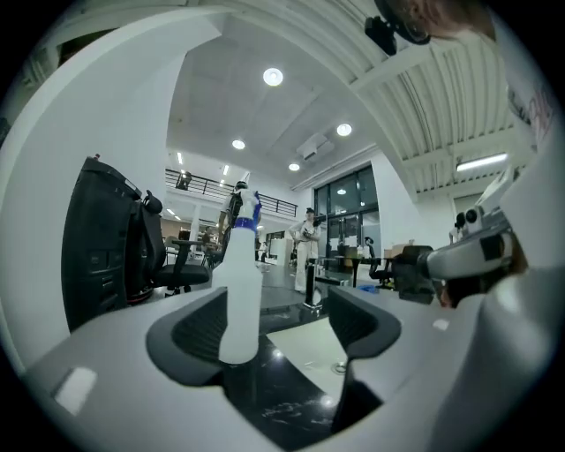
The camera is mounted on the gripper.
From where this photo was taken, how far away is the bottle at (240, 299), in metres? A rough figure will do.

About 0.16 metres.

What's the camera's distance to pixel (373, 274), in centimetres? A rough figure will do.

Looks like 204 centimetres.

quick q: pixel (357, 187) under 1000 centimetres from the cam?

yes

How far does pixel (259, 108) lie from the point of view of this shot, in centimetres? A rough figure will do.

380 centimetres, roughly.

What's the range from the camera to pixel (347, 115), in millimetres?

Pixel (347, 115) sits about 3618 millimetres away.

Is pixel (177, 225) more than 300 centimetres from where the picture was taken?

yes

